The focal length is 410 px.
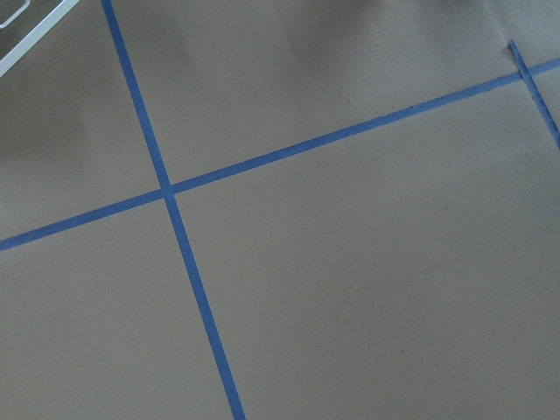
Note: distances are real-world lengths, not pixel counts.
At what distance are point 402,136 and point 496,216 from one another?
4.91 inches

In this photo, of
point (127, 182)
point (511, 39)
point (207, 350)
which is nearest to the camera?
point (207, 350)

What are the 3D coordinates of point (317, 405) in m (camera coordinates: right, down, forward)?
(0.034, 0.177, 0.373)

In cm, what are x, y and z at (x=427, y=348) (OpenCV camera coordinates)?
(14.0, 12.9, 38.6)

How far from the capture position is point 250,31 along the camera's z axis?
17.19 inches

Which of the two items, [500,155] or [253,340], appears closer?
[253,340]

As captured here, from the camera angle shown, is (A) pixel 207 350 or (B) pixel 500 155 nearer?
(A) pixel 207 350

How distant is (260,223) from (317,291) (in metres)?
0.086

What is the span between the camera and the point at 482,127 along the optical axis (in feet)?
1.409

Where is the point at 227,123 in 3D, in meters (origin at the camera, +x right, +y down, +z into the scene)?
(-0.055, -0.091, 0.417)

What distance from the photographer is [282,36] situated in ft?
1.434

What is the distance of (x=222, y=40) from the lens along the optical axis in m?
0.433

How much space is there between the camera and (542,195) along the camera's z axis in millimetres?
418

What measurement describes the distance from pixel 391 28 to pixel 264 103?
0.166 metres

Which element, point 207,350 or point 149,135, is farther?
point 149,135

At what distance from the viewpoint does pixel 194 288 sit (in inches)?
15.19

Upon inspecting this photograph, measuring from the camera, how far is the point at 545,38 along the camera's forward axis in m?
0.452

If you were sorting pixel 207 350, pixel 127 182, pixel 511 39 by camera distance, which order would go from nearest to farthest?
pixel 207 350
pixel 127 182
pixel 511 39

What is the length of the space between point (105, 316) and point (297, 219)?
0.663 ft

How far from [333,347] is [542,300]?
0.698ft

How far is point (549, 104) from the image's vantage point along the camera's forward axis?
438 millimetres

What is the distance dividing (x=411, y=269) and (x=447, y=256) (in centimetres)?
3.9

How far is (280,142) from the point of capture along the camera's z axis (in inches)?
16.38
